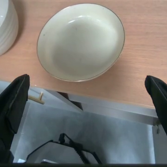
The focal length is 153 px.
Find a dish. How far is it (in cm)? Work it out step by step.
Pixel: (80, 39)
Edges: (37, 42), (124, 42)
Size in pixels = 124 − 37 = 87 px
Physical size ≈ 14.7 cm
Distance from the camera = focal length × physical size ÷ size in pixels = 153 × 14.7 ÷ 87 = 25.9 cm
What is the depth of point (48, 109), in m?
1.08
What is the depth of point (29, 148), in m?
1.04
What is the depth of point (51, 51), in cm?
28.3
